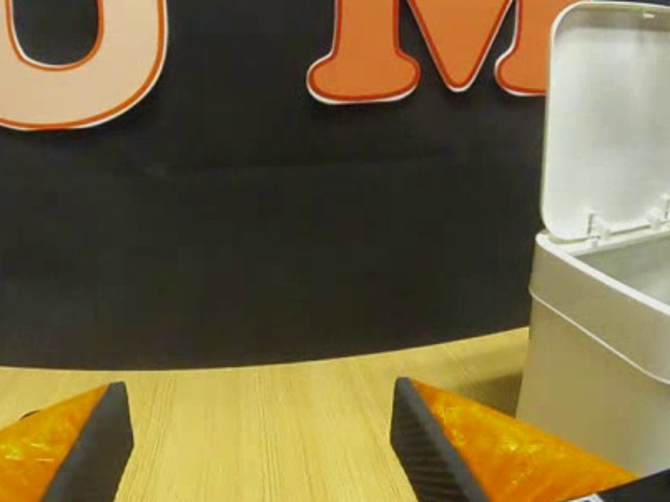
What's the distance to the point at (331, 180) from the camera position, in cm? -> 56.9 cm
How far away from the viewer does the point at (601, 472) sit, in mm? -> 95 mm
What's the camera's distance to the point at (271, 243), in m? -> 0.591 m
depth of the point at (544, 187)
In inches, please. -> 15.3 in
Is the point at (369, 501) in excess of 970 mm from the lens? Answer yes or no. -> no
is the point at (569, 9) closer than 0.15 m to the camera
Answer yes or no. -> no
